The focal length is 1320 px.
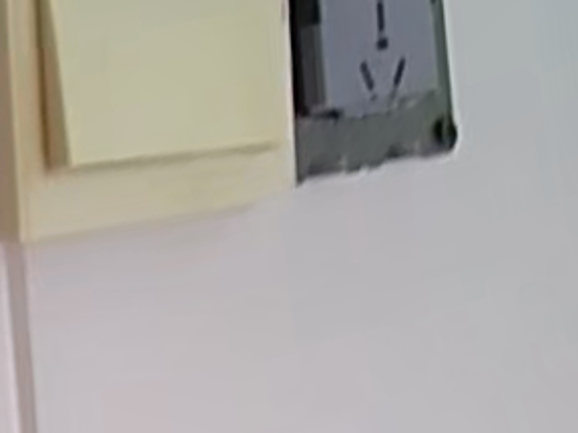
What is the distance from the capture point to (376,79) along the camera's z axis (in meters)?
0.331

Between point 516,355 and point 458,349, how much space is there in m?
0.022

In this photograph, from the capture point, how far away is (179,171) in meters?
0.268

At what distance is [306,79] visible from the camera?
1.029 feet

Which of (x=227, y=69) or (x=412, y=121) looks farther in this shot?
(x=412, y=121)

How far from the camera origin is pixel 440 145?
0.365 m

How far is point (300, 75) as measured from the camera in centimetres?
31.2

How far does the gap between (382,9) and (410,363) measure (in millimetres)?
166

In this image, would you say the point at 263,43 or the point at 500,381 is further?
the point at 500,381

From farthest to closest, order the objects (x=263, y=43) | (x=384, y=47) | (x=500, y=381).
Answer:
(x=500, y=381) > (x=384, y=47) > (x=263, y=43)

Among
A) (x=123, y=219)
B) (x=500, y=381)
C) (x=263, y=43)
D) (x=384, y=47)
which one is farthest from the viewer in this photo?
(x=500, y=381)

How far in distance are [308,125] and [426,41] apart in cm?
4.6

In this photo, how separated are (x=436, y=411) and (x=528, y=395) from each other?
0.034m

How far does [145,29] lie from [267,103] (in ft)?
0.126

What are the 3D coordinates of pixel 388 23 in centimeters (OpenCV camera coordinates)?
(2.4, -4.8, 33.3)

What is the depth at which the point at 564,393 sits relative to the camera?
48.7cm

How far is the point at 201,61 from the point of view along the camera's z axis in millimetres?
273

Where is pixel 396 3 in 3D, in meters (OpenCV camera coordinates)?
(0.026, -0.053, 0.335)

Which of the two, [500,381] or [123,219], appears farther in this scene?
[500,381]

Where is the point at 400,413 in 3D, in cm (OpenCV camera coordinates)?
(3.7, 6.7, 46.8)

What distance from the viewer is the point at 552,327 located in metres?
0.478

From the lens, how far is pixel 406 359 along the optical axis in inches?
18.10

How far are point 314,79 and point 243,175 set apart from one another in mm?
39
